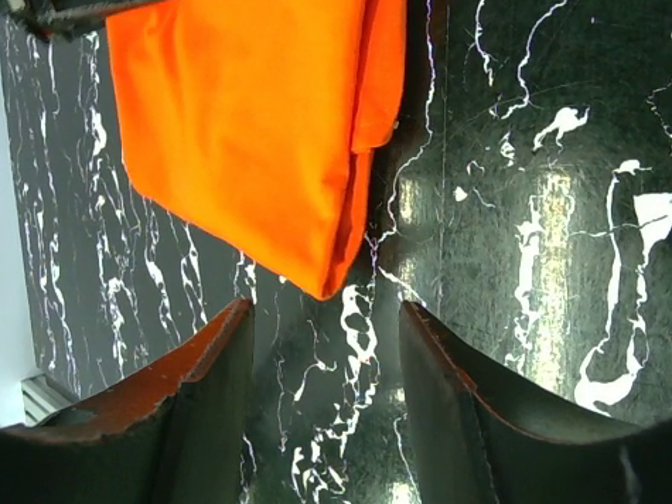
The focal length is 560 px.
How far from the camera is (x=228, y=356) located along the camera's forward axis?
11.4 cm

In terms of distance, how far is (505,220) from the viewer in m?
0.24

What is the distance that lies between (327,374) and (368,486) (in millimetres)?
68

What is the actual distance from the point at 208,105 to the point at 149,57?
0.08 meters

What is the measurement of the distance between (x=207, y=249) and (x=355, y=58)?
0.21m

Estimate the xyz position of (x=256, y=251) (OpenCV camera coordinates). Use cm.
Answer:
(-4.3, 0.0, 29.8)

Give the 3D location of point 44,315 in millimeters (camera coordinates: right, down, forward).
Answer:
(-346, 75, 651)

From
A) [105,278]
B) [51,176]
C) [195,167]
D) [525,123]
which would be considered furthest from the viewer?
[51,176]

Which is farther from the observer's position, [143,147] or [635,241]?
[143,147]

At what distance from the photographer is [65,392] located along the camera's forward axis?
0.65m

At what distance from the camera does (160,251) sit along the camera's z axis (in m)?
0.44

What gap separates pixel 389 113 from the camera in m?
0.24

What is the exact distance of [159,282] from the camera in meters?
0.45

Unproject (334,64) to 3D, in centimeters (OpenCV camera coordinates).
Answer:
(-0.1, -8.2, 24.1)

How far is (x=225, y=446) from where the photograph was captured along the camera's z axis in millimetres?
112

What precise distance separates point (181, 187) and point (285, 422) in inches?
6.59

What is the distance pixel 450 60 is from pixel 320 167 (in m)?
0.07

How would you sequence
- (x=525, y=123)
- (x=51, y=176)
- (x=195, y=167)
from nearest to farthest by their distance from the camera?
1. (x=525, y=123)
2. (x=195, y=167)
3. (x=51, y=176)

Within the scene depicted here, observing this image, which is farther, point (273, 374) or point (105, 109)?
point (105, 109)

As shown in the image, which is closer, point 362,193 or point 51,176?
point 362,193

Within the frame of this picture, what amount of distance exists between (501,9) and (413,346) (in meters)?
0.16

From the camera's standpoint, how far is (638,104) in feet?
0.65

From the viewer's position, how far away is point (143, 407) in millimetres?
80
